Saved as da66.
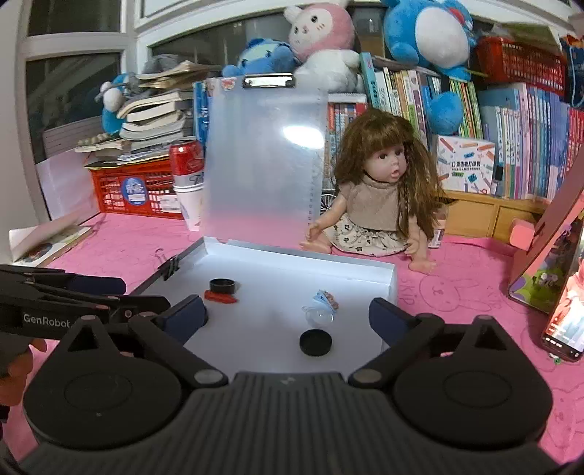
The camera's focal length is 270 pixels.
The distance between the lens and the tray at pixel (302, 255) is 38.2 centimeters.
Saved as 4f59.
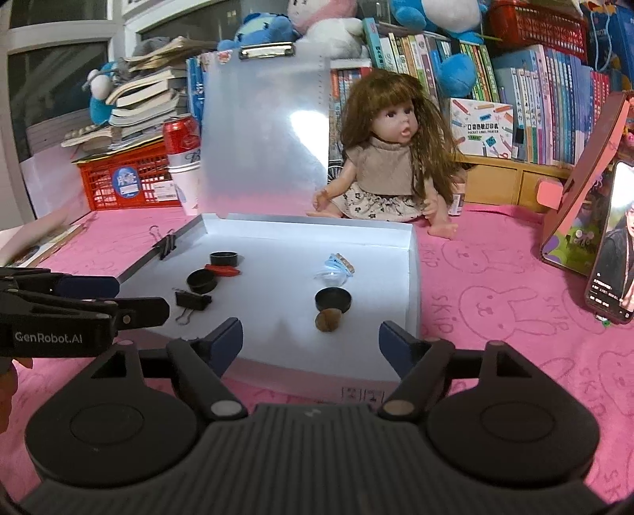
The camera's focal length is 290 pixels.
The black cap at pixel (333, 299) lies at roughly 27.3 centimeters from the camera.
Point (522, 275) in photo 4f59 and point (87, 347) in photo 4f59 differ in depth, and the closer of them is point (87, 347) in photo 4f59.
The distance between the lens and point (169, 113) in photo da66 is 49.6 centimeters.
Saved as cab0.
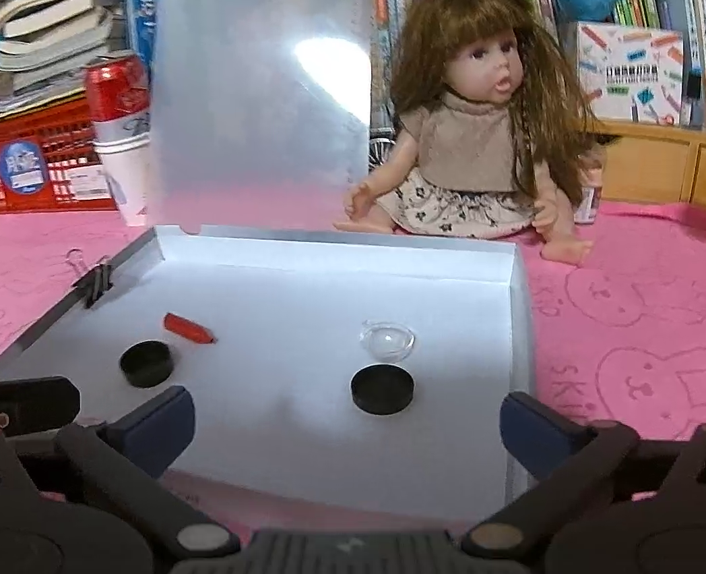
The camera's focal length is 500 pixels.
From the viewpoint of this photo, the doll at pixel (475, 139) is 40.3 centimeters away.
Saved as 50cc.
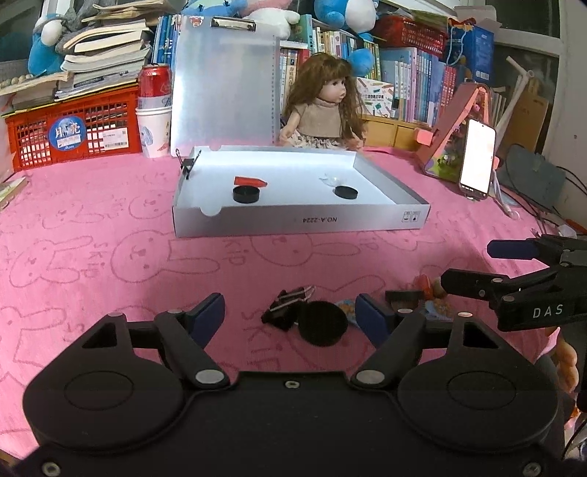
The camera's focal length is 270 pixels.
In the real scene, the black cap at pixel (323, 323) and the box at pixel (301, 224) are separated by 12.3 centimeters, point to point.
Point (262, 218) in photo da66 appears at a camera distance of 48.1 centimeters.
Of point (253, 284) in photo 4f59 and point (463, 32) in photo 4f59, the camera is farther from point (463, 32) in photo 4f59.
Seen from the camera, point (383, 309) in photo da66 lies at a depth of 11.1 centimeters.
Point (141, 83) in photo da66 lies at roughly 53.9 centimeters from the camera.
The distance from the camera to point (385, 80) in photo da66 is 44.1 centimeters.
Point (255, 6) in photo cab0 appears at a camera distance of 44.2 centimeters.
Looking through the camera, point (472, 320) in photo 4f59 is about 24.1 centimeters away.
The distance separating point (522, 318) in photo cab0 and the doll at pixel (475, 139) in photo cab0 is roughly 18.6 centimeters.
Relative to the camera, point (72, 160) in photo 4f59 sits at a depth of 56.3 centimeters.
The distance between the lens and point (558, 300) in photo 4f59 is 24.1 centimeters.
